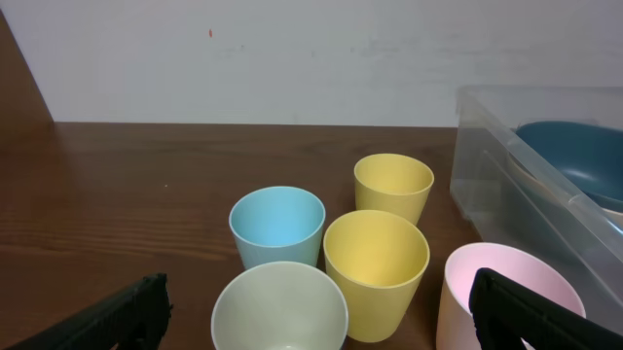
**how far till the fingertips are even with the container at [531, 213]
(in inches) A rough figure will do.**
5 in

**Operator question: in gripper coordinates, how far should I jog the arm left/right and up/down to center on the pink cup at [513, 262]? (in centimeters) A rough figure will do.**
14 cm right, then 8 cm down

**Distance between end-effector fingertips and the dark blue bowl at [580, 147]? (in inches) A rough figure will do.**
17 in

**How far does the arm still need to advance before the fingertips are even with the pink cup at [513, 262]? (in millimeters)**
102 mm

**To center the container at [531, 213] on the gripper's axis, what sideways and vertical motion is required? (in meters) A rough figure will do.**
0.17 m right, then 0.06 m down

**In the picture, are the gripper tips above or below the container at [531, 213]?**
below

